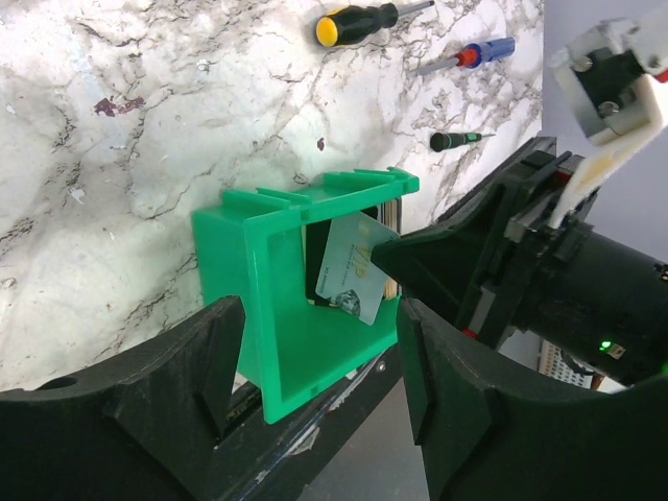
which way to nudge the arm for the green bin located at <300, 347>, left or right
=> left
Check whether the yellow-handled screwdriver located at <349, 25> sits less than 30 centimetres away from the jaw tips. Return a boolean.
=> true
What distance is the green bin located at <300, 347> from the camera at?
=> around 28.8 centimetres
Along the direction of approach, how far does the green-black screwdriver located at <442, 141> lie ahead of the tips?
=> around 27.5 centimetres
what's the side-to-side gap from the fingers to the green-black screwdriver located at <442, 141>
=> 11.3 centimetres right
